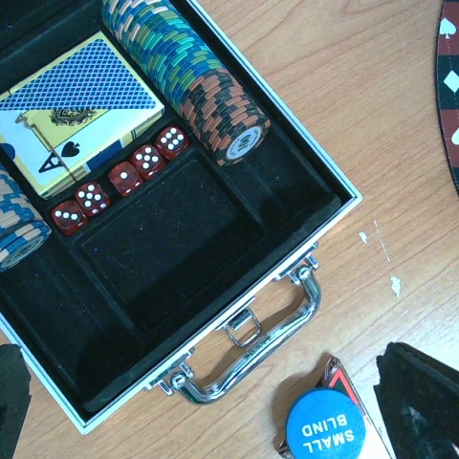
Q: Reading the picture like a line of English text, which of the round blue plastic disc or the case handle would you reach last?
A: the round blue plastic disc
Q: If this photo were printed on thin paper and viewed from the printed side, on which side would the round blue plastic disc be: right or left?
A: right
